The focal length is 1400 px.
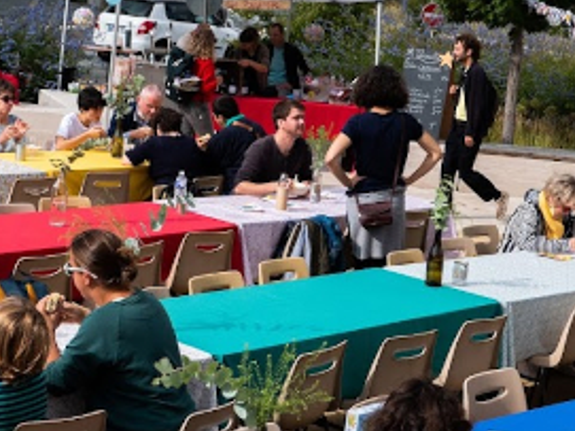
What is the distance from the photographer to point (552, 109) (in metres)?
18.7

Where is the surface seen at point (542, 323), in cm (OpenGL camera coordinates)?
(129, -55, -717)

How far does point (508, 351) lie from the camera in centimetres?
694

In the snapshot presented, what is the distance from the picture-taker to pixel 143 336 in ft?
16.3

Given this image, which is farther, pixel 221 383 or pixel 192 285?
pixel 192 285

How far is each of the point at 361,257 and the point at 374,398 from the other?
2.85 metres

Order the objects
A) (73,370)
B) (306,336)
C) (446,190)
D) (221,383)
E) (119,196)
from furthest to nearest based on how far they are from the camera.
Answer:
(119,196)
(446,190)
(306,336)
(73,370)
(221,383)

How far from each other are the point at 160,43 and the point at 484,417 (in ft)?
66.7

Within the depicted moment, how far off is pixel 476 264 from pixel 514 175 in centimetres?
709

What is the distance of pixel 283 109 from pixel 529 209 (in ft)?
6.62

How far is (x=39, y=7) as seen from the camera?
20.0 m

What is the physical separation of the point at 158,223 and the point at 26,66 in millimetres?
9831

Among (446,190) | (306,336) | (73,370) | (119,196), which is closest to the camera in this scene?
(73,370)

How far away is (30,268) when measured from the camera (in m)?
6.88

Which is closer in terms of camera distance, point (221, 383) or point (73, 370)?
point (221, 383)

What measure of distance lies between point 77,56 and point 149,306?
1540 centimetres

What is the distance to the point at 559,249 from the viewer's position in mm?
8289

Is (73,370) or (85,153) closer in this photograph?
(73,370)

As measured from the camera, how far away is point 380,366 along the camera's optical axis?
608 centimetres

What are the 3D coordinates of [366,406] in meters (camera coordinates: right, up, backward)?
(0.26, -0.64, -4.71)

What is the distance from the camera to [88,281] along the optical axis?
5010mm

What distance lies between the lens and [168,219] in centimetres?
833

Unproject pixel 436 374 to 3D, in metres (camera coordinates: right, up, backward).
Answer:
(0.71, -0.76, -6.72)
